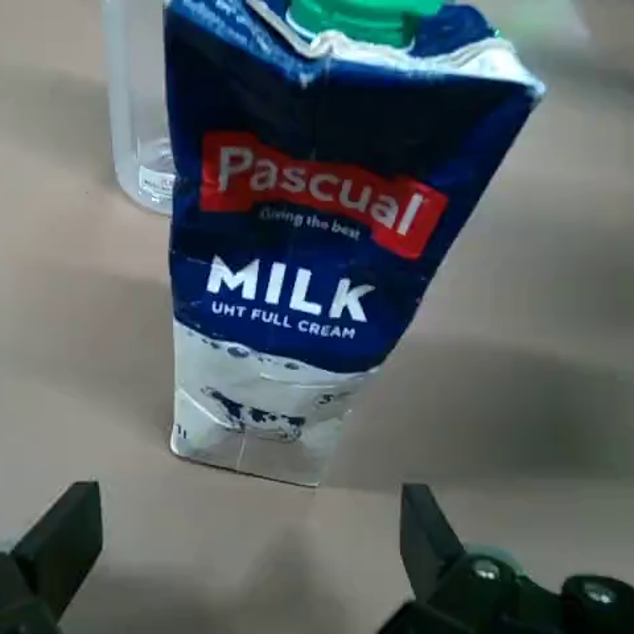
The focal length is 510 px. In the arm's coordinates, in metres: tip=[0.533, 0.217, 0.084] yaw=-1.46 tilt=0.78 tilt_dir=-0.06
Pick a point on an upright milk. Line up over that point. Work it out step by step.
Upright milk: at (321, 225)
Spot straight below the gripper: (232, 554)
Offset right in the picture ≈ 0.007 m
Offset up in the picture ≈ 0.045 m
Picture right, in the arm's axes = (cos(yaw), sin(yaw)) = (cos(-1.46), sin(-1.46)) = (0.111, -0.994)
Picture up, in the arm's axes = (-sin(yaw), cos(yaw)) = (0.994, 0.111)
Move = offset right × picture right + offset up × picture up = 0.007 × (0.111, -0.994) + 0.045 × (0.994, 0.111) = (0.046, -0.002) m
Target = tip + move = (0.533, 0.217) + (0.046, -0.002) = (0.579, 0.215) m
Length of the move = √(0.046² + (-0.002)²) = 0.046 m
Lined up before the move (within 0.02 m)? 0.046 ≥ 0.02, so no
